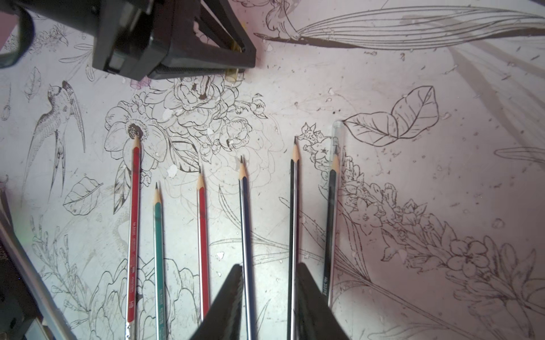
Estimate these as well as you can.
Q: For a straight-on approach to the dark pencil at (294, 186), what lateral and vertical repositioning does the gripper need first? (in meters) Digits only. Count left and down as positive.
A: [-0.02, -0.01]
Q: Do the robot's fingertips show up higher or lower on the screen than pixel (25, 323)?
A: higher
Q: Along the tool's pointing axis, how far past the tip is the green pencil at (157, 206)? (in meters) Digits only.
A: 0.08
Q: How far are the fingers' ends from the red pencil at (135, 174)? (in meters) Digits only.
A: 0.17
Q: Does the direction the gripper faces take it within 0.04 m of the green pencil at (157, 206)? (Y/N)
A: N
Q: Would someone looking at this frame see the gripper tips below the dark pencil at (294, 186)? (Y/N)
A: Y
